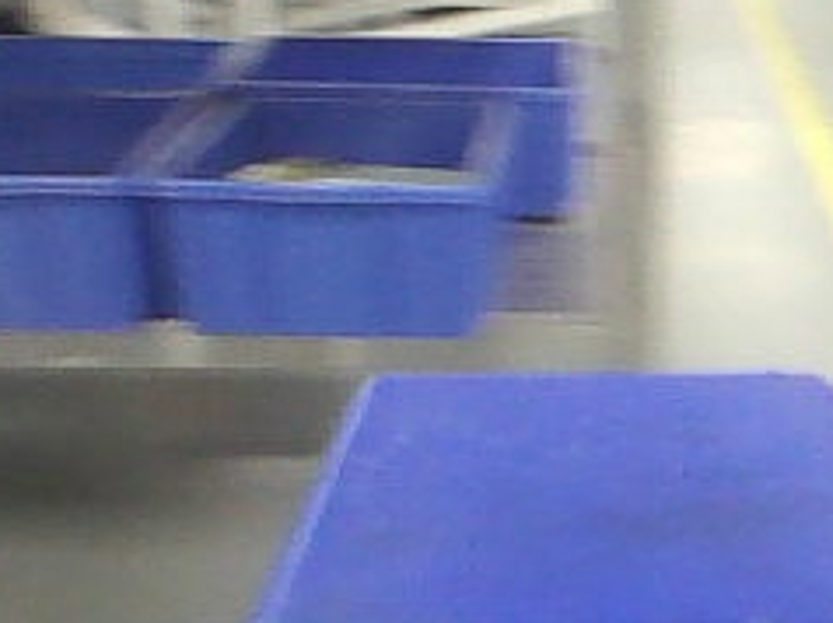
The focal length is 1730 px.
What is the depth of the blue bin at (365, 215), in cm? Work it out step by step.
Physical span: about 35.4 cm
Endpoints: (155, 215), (498, 215)
Span in the image = 498 - 155 = 343 px
Depth = focal length * physical span / span in the image = 1730 * 35.4 / 343 = 178.5 cm
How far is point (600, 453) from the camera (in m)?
0.12
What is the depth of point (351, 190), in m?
1.73
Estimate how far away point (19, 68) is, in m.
2.34
